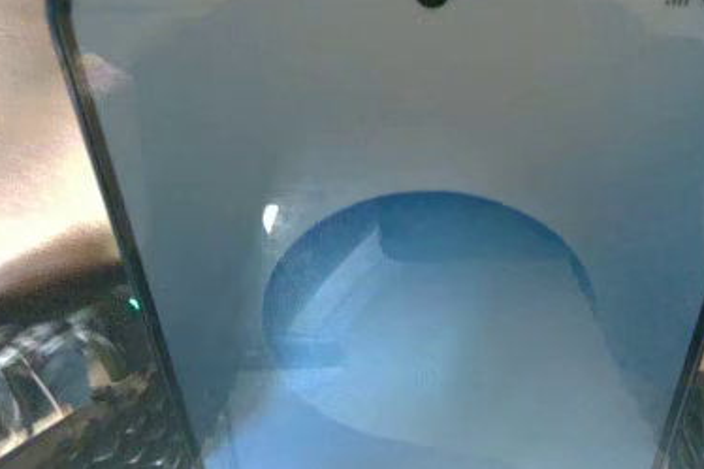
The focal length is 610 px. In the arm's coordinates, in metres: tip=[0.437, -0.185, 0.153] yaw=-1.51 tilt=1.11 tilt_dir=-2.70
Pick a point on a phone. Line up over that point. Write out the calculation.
Phone: at (432, 125)
Spot straight below the gripper: (437, 400)
Gap right in the picture ≈ 0.021 m
Gap up in the picture ≈ 0.033 m
Picture right, in the arm's axes = (cos(yaw), sin(yaw)) = (cos(-1.51), sin(-1.51)) = (0.061, -0.998)
Picture up, in the arm's axes = (-sin(yaw), cos(yaw)) = (0.998, 0.061)
Move = gap right × picture right + gap up × picture up = 0.021 × (0.061, -0.998) + 0.033 × (0.998, 0.061) = (0.034, -0.019) m
New position = tip + move = (0.437, -0.185) + (0.034, -0.019) = (0.471, -0.204) m
Length of the move = √(0.034² + (-0.019)²) = 0.039 m
Lined up before moving (within 0.02 m)? 0.039 ≥ 0.02, so no
